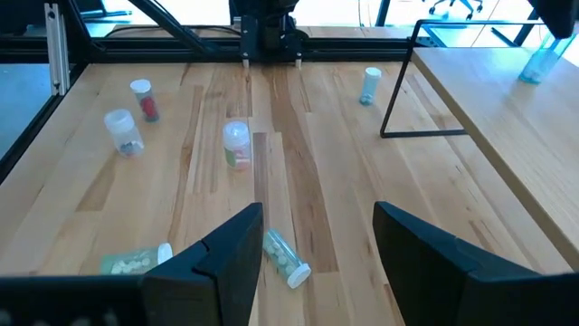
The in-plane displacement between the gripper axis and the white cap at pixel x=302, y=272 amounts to 0.004 m left and 0.147 m down.
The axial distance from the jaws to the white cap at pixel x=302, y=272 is 0.139 m.
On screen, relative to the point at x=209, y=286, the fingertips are higher.
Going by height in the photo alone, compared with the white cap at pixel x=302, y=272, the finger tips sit higher.
